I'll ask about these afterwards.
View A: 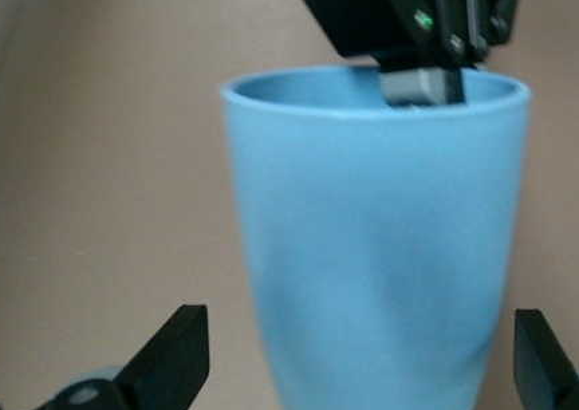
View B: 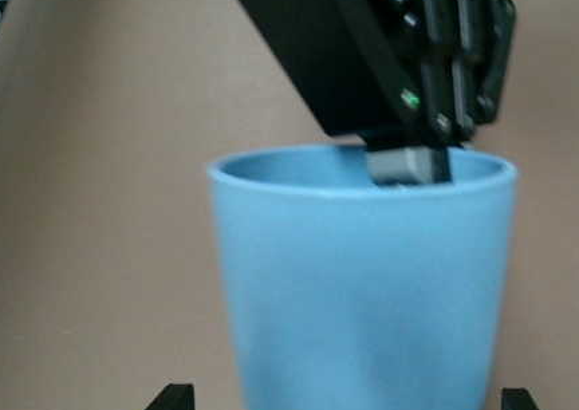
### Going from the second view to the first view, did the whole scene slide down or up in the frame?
up

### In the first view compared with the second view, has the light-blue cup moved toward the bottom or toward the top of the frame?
toward the top

